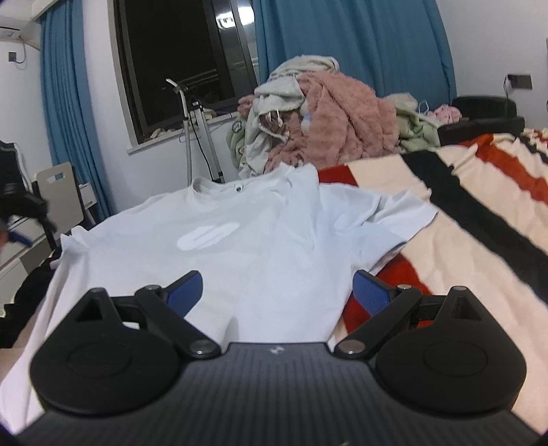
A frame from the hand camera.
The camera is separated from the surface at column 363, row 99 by 98.7 cm.
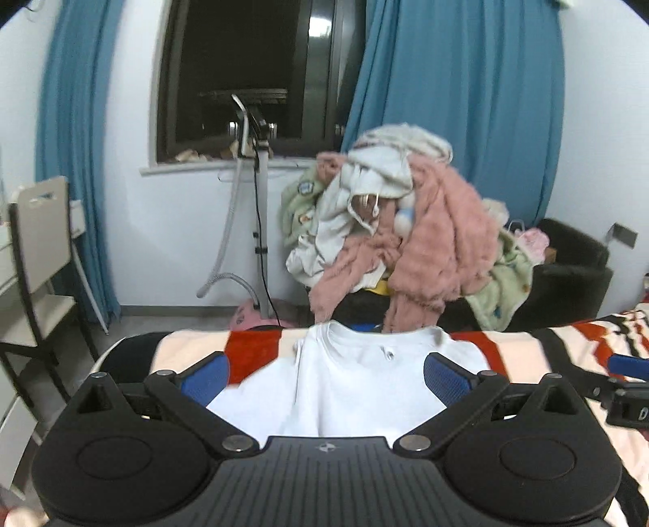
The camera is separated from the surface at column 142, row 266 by 138.1 cm.
